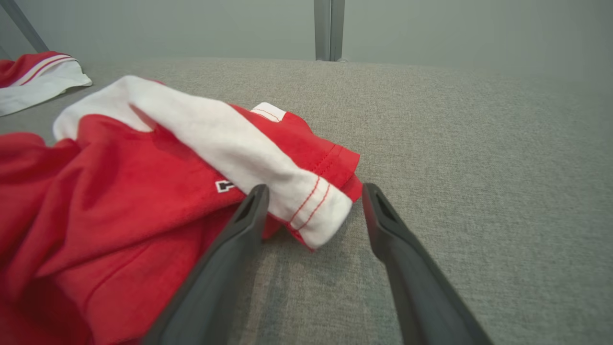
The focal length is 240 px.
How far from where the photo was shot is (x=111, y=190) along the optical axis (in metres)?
0.09

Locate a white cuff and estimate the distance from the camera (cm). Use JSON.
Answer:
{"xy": [306, 210], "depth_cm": 9.8}

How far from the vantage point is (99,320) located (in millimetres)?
69

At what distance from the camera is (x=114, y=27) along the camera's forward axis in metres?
0.66

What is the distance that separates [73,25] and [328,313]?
1058 millimetres

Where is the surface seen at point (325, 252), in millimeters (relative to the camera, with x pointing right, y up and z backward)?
(10, -46, -133)

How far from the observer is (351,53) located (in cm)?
60.4

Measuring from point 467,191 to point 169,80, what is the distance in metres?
0.33

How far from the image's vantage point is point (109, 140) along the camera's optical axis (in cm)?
10.3

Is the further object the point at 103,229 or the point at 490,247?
the point at 490,247

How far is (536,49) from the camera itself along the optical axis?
19.79 inches

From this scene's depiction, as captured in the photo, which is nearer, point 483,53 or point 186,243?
point 186,243

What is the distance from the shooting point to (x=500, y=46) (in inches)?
20.35

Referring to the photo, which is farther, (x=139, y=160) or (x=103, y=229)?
(x=139, y=160)

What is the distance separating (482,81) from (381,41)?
36.5 cm

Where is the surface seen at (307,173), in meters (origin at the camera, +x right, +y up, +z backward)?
(0.000, -0.001, -0.100)

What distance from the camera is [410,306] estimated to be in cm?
6.1

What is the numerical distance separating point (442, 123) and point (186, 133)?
0.21 metres
